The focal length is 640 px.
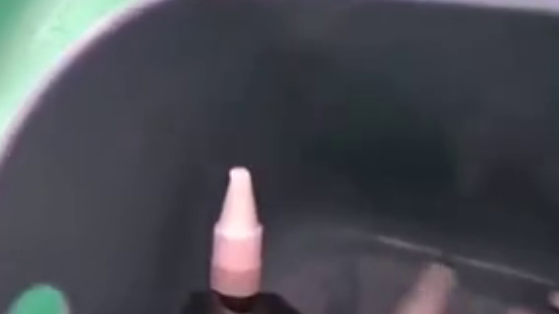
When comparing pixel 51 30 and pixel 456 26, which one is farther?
pixel 51 30

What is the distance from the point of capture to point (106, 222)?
11.2 centimetres

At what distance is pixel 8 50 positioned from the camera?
199 mm

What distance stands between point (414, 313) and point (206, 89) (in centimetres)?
7.0

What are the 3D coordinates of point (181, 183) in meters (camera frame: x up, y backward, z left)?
(-0.005, -0.123, 0.019)

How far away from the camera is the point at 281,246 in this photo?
0.151 metres

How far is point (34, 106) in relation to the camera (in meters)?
0.089

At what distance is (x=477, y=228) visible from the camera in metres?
0.137

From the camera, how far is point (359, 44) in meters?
0.089

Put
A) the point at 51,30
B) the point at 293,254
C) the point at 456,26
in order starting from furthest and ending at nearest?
the point at 51,30 → the point at 293,254 → the point at 456,26

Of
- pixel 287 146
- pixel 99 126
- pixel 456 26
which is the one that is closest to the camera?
pixel 456 26

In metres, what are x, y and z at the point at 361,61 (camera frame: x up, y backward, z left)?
(0.013, -0.094, -0.011)

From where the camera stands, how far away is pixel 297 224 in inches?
5.93

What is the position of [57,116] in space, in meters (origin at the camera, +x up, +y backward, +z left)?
(0.006, -0.093, 0.033)

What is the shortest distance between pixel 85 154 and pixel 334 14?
0.045 metres

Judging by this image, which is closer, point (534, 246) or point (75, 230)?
point (75, 230)

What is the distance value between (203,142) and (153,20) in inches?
1.33

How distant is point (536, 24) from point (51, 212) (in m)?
0.074

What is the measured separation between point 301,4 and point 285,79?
22 millimetres

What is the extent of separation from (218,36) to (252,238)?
0.100 ft

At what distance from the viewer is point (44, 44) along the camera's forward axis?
195 millimetres

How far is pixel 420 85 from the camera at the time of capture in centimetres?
9.4

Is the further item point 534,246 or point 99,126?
point 534,246
